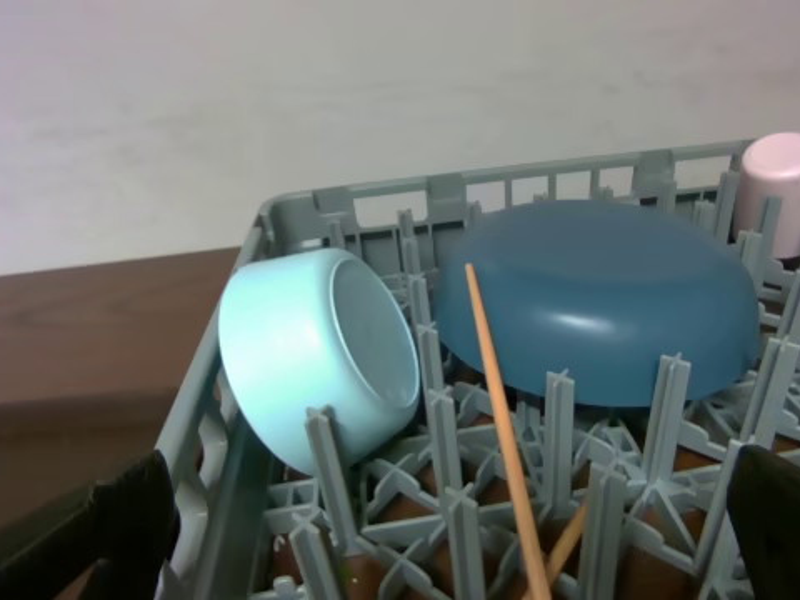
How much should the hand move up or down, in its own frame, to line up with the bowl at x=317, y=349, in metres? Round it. 0.05 m down
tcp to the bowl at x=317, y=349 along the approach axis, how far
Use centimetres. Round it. About 13 cm
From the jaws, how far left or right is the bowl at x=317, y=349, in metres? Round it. 0.06 m to the left
